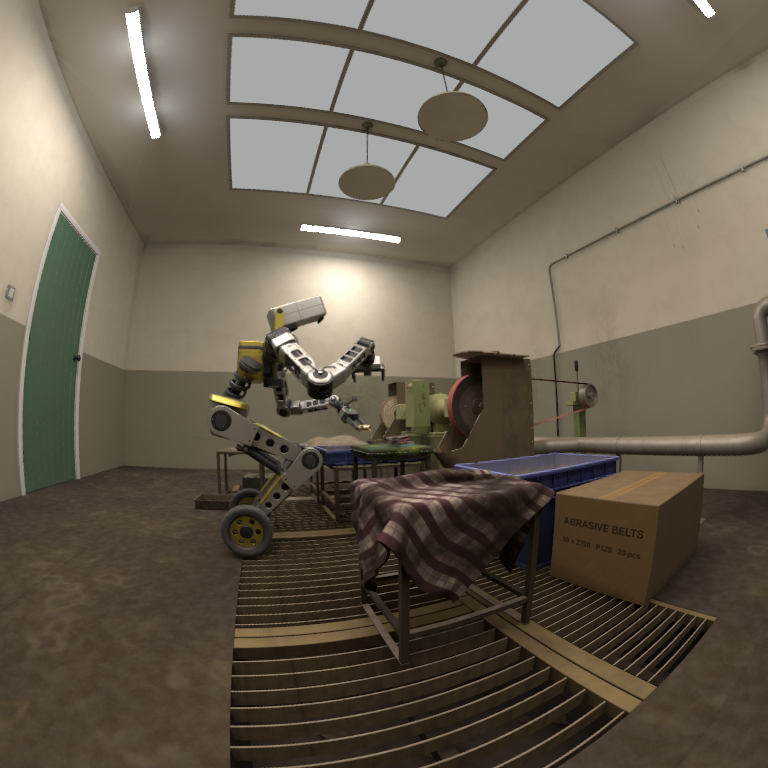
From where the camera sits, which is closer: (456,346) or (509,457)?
(509,457)

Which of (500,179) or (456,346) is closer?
(500,179)

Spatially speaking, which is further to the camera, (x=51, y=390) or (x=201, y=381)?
(x=201, y=381)

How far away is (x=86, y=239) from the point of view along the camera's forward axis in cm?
204.3

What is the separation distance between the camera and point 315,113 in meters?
1.98

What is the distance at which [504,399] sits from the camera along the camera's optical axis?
68.65 inches

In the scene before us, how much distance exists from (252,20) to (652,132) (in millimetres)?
2857

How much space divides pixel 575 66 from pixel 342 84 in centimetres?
155.6

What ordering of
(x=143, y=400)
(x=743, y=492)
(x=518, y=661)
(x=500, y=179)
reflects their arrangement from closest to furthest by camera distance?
(x=518, y=661) < (x=743, y=492) < (x=500, y=179) < (x=143, y=400)

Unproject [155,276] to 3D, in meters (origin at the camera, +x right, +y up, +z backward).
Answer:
(-2.772, 1.304, -3.499)

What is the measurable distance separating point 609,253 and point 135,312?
4.89m

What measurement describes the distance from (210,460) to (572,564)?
3.68 metres

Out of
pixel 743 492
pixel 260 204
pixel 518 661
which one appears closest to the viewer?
pixel 518 661

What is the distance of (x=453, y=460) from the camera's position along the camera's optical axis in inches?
64.02

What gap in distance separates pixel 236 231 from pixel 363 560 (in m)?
3.94

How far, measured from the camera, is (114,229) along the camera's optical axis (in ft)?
8.40

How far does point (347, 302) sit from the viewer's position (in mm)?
4275

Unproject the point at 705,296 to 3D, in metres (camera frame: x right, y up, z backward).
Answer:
(2.068, 0.563, -1.537)

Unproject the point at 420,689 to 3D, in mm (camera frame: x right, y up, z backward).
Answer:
(73, -609, -511)

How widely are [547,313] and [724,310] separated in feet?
5.69

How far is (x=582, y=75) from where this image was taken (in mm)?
1411

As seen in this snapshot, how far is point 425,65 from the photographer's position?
1559 mm

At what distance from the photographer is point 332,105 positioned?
1905 millimetres
